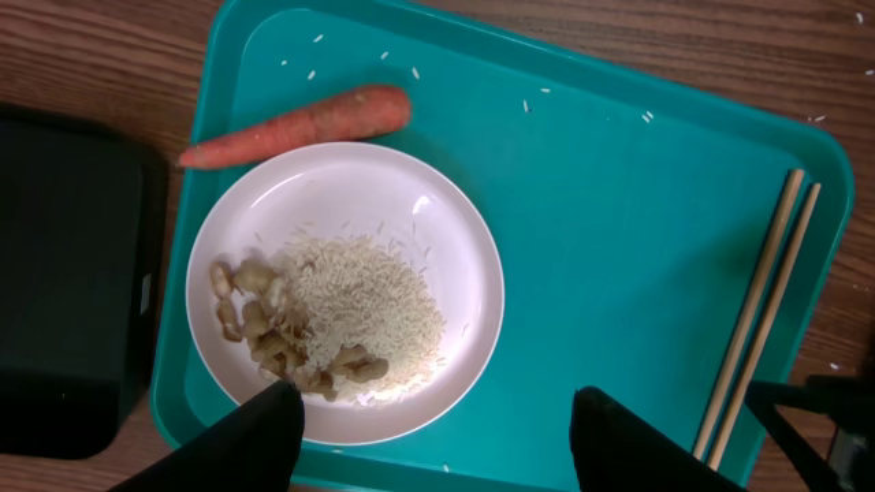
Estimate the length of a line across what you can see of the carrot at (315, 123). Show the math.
Physical size ≈ 12.6 cm
Edge pixels: (179, 158), (408, 101)
Apparent size = sqrt((408 - 179)^2 + (158 - 101)^2) = 236 px
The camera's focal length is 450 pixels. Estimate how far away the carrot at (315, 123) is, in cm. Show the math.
Distance = focal length * physical size / apparent size = 450 * 12.6 / 236 = 24.0 cm
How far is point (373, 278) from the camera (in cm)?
27.0
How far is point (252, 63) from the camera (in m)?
0.25
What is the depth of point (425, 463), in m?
0.31
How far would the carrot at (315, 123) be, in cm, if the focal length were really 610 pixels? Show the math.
Distance = focal length * physical size / apparent size = 610 * 12.6 / 236 = 32.6 cm
